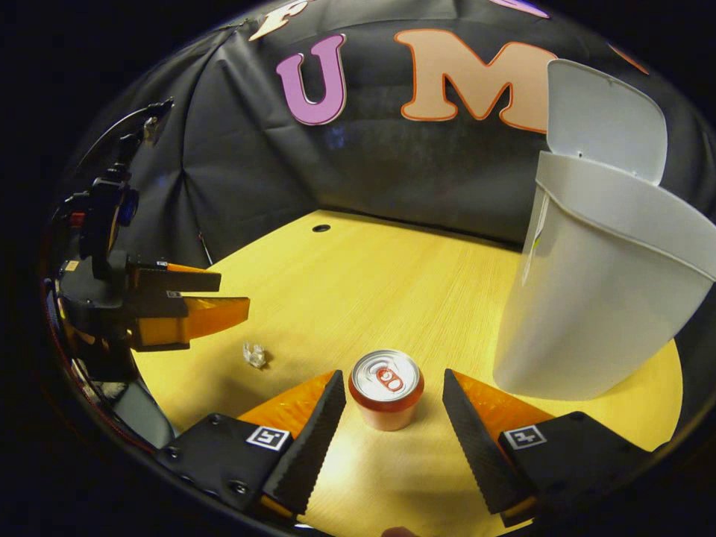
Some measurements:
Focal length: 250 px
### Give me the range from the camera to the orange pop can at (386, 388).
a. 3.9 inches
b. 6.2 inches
b

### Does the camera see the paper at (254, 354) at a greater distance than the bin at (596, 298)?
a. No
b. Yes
b

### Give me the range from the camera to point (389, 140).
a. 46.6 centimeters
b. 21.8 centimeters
a

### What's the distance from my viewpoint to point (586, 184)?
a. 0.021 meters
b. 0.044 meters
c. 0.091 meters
c

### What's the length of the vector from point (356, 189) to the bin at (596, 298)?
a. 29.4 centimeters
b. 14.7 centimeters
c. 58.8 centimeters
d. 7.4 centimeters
c

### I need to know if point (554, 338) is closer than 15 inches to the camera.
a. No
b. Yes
b

